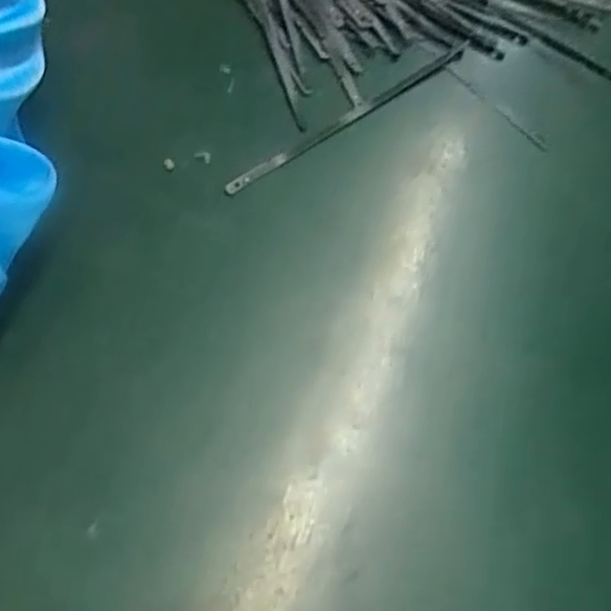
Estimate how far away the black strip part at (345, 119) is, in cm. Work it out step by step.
Opposite edges: (224, 192), (464, 48)
Real size ~ 11.4 cm
Apparent size = sqrt((464 - 224)**2 + (192 - 48)**2) = 280 px
Focal length ~ 750 px
Depth = focal length * real size / apparent size = 750 * 11.4 / 280 = 30.5 cm
